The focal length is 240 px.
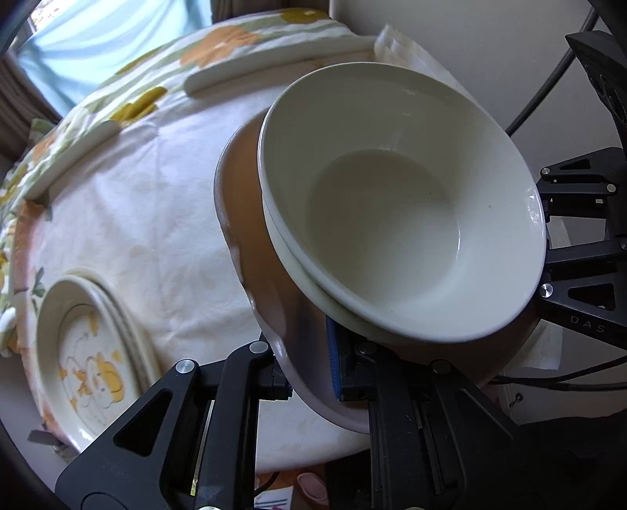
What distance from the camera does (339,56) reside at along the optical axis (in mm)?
246

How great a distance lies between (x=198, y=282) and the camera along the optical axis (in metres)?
0.166

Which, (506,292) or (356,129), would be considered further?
(356,129)

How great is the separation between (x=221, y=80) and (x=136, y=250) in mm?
216

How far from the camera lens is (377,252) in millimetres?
105

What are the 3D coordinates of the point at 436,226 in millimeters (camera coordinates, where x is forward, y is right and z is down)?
(110, 61, -7)

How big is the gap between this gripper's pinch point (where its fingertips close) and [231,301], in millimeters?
67

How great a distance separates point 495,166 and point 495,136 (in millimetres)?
14

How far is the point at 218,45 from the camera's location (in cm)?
58.7

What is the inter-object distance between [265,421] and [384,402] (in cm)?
12.4

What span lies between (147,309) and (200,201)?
104 millimetres

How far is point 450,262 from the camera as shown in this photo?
0.104 meters

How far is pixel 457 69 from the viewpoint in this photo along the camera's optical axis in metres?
0.456

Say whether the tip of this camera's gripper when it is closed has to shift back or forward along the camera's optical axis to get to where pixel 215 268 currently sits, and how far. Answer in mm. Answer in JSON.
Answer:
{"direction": "forward", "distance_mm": 40}

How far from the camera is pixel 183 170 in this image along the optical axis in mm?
201

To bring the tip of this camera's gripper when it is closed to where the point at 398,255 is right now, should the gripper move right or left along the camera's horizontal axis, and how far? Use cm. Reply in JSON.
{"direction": "right", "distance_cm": 3.9}

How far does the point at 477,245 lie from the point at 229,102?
0.891ft

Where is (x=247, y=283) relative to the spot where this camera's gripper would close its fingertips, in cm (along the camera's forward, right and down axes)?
(-5.1, -2.2, -2.0)

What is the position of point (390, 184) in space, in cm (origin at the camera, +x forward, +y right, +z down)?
(11.4, 3.8, -2.8)

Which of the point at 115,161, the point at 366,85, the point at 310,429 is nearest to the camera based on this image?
the point at 366,85

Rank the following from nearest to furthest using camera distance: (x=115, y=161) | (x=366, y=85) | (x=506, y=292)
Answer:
(x=506, y=292), (x=366, y=85), (x=115, y=161)

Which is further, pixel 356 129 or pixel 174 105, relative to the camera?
pixel 174 105

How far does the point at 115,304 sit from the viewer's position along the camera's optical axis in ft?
0.407

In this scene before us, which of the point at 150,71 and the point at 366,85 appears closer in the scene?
the point at 366,85

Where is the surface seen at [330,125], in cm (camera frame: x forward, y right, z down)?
(9.9, 0.8, -5.1)

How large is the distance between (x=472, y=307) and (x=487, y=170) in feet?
0.215

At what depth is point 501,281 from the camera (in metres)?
0.071
